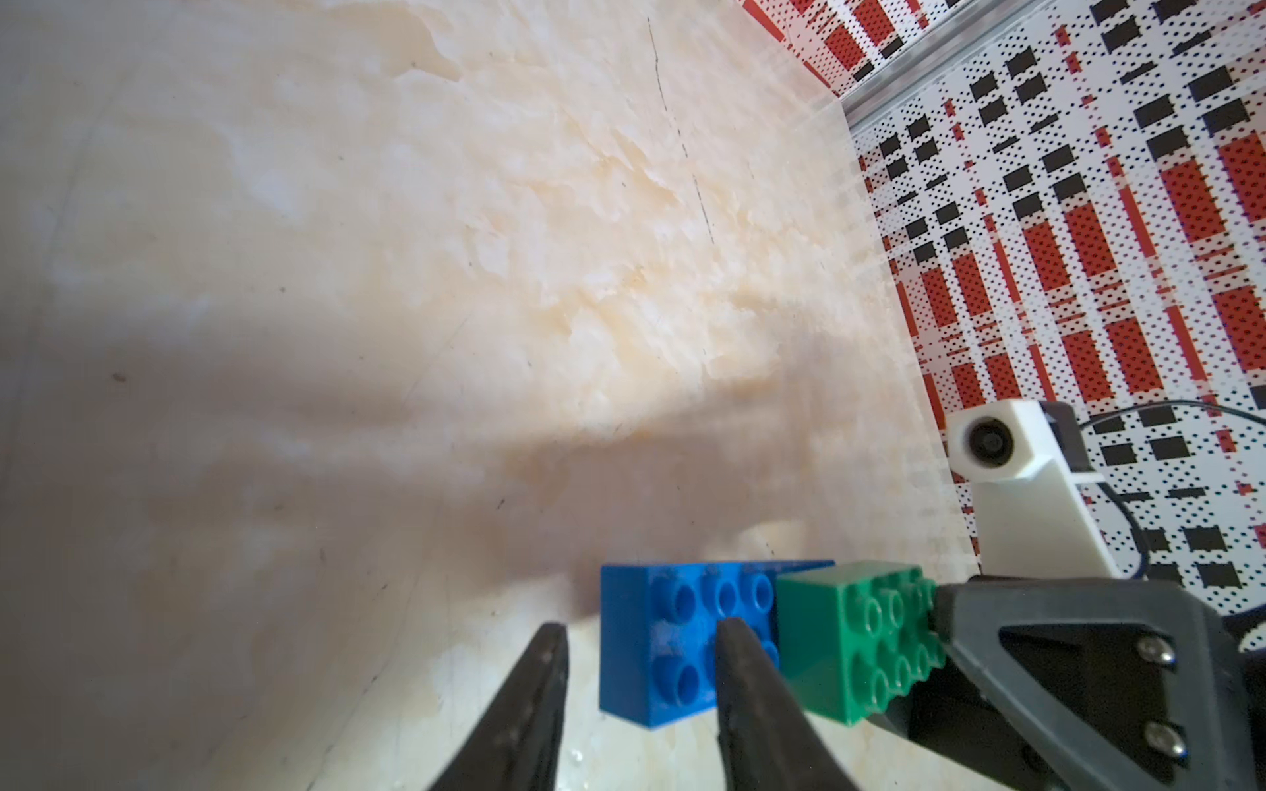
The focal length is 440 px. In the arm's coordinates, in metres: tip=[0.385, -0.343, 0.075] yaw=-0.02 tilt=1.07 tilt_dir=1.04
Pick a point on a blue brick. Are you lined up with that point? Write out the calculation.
Blue brick: pixel (658, 639)
Where the gripper would land if lowered straight down: (598, 637)
Error right in the picture ≈ 0.008 m
Error up in the picture ≈ 0.000 m
Picture right, in the arm's axes = (cos(yaw), sin(yaw)) = (cos(-0.02), sin(-0.02)) = (1.000, -0.020)
Picture up, in the arm's axes = (-sin(yaw), cos(yaw)) = (0.020, 1.000)
Move = error right * picture right + error up * picture up = 0.008 * (1.000, -0.020) + 0.000 * (0.020, 1.000) = (0.008, 0.000) m
Target = tip + move = (0.385, -0.343) + (0.008, 0.000) = (0.393, -0.343) m
Length of the move = sqrt(0.008^2 + 0.000^2) = 0.008 m
Lined up (within 0.02 m)? 0.008 < 0.02, so yes
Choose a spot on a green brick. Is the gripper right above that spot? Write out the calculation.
Green brick: pixel (843, 639)
Where the gripper would land if lowered straight down: (598, 637)
Error right in the picture ≈ 0.053 m
Error up in the picture ≈ -0.001 m
Picture right, in the arm's axes = (cos(yaw), sin(yaw)) = (cos(-0.02), sin(-0.02)) = (1.000, -0.020)
Picture up, in the arm's axes = (-sin(yaw), cos(yaw)) = (0.020, 1.000)
Move = error right * picture right + error up * picture up = 0.053 * (1.000, -0.020) + (-0.001) * (0.020, 1.000) = (0.053, -0.002) m
Target = tip + move = (0.385, -0.343) + (0.053, -0.002) = (0.438, -0.345) m
Length of the move = sqrt(0.053^2 + (-0.002)^2) = 0.053 m
Lined up (within 0.02 m)? 0.053 >= 0.02, so no
